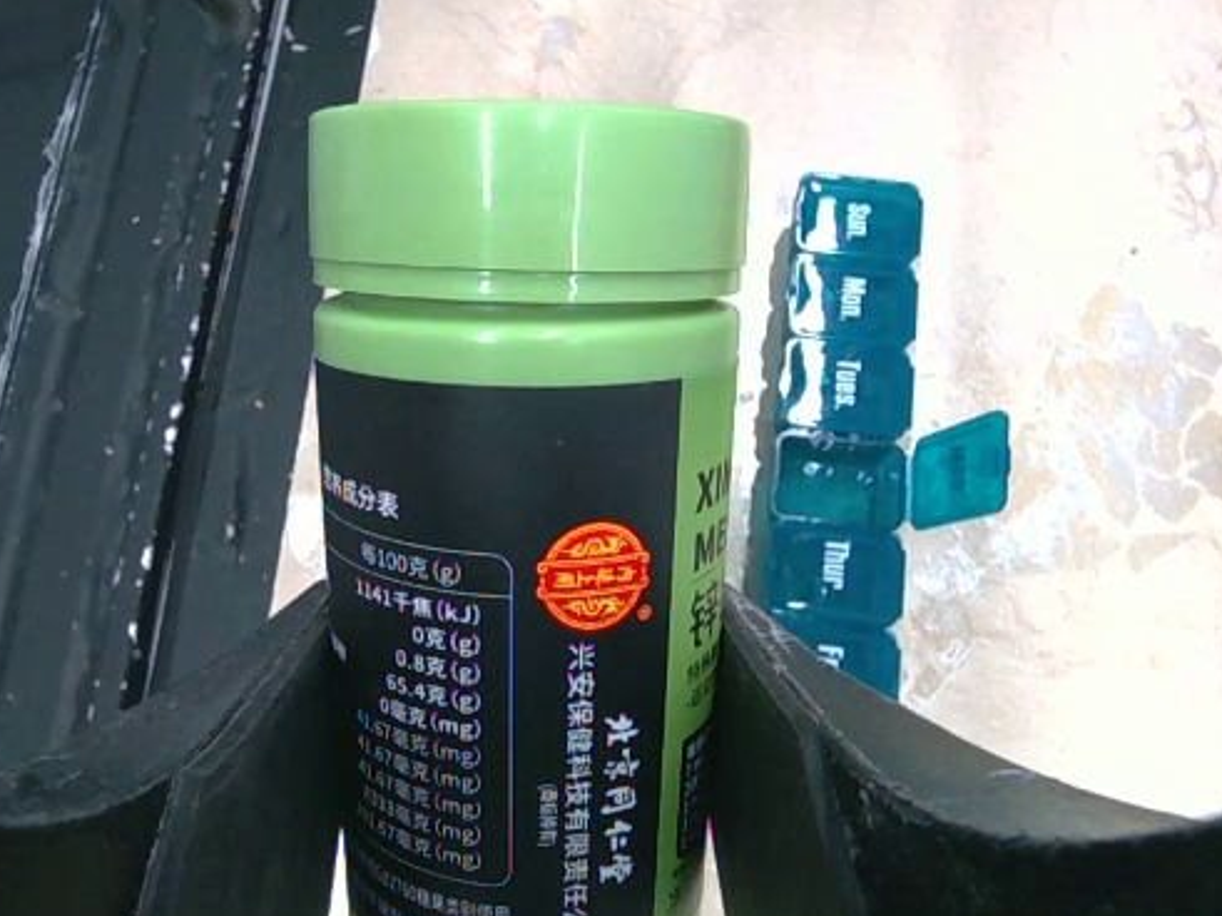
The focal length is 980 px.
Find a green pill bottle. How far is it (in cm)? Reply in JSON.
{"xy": [526, 339], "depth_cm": 9.3}
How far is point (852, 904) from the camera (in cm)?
7.8
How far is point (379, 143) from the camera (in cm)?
9.2
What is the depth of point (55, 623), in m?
0.309
